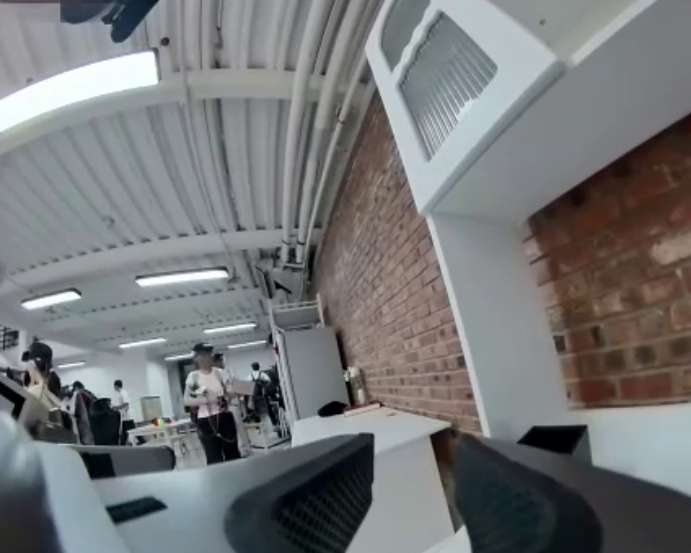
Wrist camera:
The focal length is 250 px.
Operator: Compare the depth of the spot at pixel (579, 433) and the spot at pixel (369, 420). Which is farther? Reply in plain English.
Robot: Looks like the spot at pixel (369, 420).
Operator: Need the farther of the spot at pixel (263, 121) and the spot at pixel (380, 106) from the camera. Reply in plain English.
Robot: The farther one is the spot at pixel (263, 121).
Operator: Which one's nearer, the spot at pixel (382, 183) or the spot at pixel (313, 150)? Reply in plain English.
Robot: The spot at pixel (382, 183) is nearer the lens.
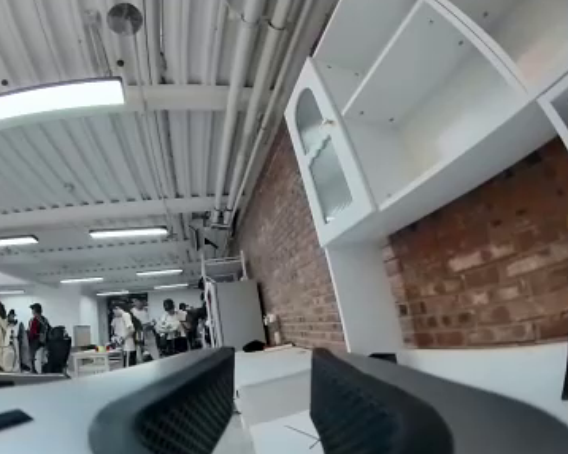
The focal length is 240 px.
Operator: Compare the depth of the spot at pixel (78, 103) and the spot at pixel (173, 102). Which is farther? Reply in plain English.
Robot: Looks like the spot at pixel (173, 102).
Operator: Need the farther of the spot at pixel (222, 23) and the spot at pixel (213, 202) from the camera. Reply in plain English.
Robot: The farther one is the spot at pixel (213, 202).
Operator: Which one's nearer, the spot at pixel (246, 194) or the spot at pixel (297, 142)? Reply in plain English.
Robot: The spot at pixel (297, 142) is nearer the lens.
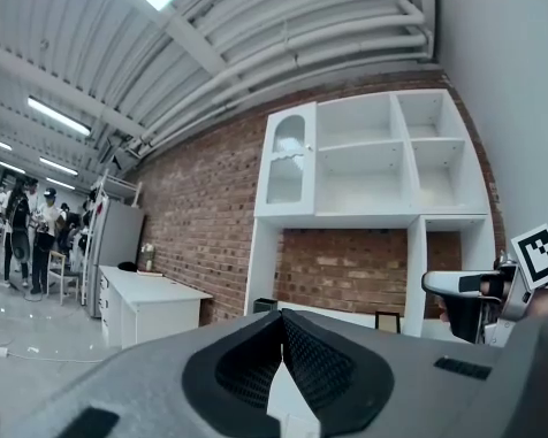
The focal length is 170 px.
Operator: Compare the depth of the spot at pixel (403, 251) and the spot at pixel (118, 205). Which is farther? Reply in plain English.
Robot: Looks like the spot at pixel (118, 205).
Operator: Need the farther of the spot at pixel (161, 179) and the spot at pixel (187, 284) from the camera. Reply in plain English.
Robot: The farther one is the spot at pixel (161, 179).
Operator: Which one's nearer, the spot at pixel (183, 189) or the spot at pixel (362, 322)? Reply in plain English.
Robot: The spot at pixel (362, 322) is nearer the lens.
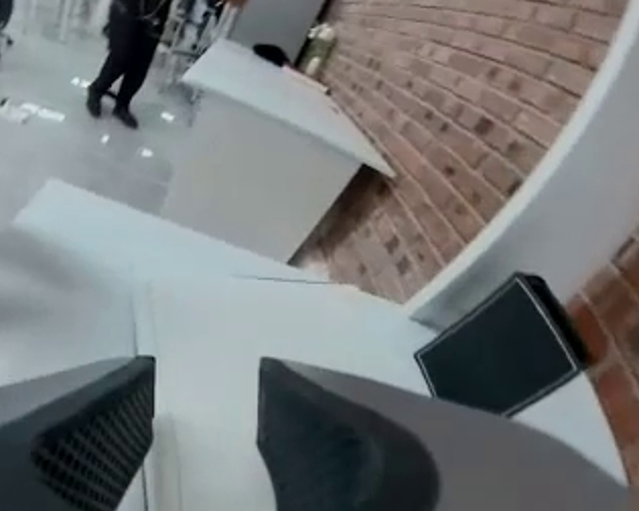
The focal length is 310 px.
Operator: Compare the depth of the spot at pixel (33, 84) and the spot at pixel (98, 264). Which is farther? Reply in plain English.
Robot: Looks like the spot at pixel (33, 84).
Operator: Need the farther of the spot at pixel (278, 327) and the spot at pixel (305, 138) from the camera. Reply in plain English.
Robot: The farther one is the spot at pixel (305, 138).
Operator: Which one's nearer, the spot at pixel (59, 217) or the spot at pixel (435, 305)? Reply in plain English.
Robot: The spot at pixel (59, 217) is nearer the lens.
